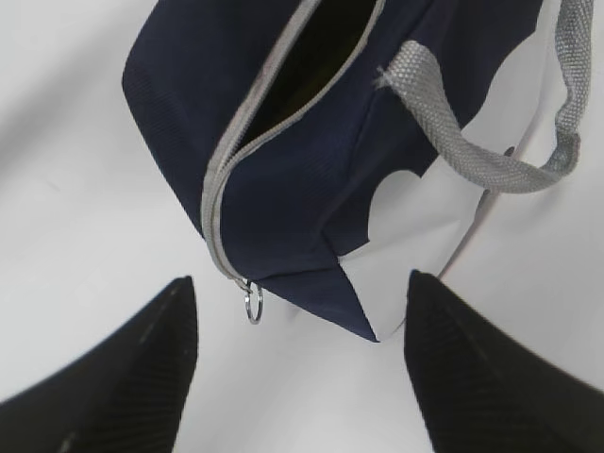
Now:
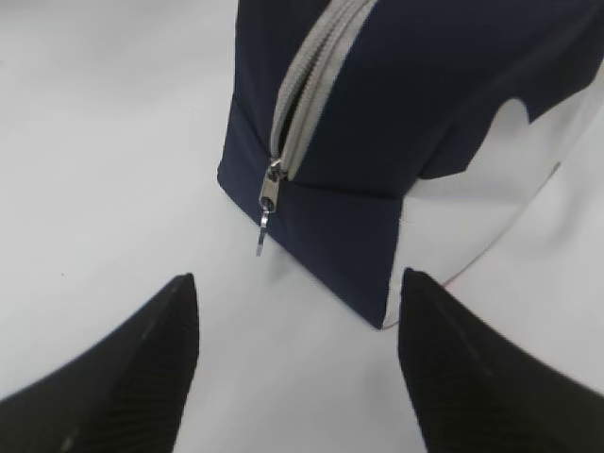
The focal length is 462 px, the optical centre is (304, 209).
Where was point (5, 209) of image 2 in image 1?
[98, 314]
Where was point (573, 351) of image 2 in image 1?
[562, 326]
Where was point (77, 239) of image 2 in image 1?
hidden
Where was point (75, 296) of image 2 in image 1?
hidden
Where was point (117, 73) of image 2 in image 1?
[144, 169]
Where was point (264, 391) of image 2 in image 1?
[302, 416]
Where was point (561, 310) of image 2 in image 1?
[549, 289]
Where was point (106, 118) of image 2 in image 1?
[145, 214]
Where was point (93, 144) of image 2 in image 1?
[142, 241]
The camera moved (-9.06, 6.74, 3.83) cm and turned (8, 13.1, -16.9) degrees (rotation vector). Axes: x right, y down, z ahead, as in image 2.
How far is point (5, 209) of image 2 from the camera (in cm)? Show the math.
Match in image 1: (98, 314)
Lens distortion: small
With the camera's turn undone = (98, 314) rotated by (-8, -13.1, 16.9) degrees = (-94, 310)
Shift in y = 310 − 209 = 101 px
Pixels from centre = 310 − 209 = 101 px
Depth = (focal length × move down − pixels from centre × move ahead) / shift = (462 × 6.74 − 101 × 3.83) / 101 = (3113.88 − 386.83) / 101 = 2727.05 / 101 = 27.0 cm
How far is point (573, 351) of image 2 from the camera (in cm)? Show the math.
Match in image 1: (562, 326)
Lens distortion: small
With the camera's turn undone = (562, 326) rotated by (-8, -13.1, 16.9) degrees = (397, 438)
Shift in x = 397 − 573 = -176 px
Pixels from centre = 397 − 304 = 93 px
Depth = (focal length × move right − pixels from centre × move ahead) / shift = (462 × (-9.06) − 93 × 3.83) / (-176) = (-4185.72 − 356.19) / (-176) = -4541.91 / (-176) = 25.8 cm
